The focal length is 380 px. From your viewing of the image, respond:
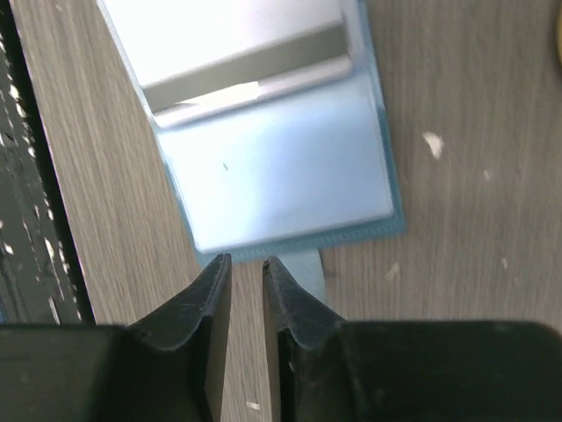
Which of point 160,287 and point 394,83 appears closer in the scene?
point 394,83

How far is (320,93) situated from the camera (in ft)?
0.515

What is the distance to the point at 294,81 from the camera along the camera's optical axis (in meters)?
0.155

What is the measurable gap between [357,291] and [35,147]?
18.8 centimetres

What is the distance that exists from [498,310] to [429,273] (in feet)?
0.128

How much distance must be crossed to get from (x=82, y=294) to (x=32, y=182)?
73 millimetres

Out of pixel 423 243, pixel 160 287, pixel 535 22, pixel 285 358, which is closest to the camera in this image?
pixel 285 358

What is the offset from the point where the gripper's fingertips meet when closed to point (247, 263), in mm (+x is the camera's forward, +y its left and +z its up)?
(54, 4, -8)

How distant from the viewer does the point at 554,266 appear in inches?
7.23

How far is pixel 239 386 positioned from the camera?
232 millimetres

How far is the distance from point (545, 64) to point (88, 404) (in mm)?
189

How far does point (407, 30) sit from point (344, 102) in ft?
0.124

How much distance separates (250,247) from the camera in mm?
188

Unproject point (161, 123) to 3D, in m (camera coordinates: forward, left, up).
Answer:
(0.166, 0.054, 0.039)

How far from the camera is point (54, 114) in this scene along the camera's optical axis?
0.610ft

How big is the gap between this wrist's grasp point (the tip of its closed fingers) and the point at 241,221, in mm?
36

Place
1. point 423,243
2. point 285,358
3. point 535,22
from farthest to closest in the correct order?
point 423,243 → point 535,22 → point 285,358

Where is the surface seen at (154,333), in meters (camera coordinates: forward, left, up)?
(0.072, 0.025, -0.024)

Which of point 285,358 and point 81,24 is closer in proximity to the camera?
point 285,358

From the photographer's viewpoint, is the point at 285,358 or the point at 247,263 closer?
the point at 285,358

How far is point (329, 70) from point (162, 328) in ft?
0.389

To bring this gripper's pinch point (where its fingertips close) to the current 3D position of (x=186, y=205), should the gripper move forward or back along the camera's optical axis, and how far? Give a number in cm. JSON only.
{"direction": "forward", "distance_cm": 3.4}

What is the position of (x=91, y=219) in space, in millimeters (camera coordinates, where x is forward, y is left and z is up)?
(204, 106, -5)

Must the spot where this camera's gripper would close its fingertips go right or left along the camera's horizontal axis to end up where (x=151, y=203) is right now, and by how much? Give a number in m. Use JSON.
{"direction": "left", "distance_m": 0.054}

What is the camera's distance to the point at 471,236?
0.602 ft

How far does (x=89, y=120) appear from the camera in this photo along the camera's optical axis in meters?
0.185

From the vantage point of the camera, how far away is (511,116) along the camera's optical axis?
0.164 metres
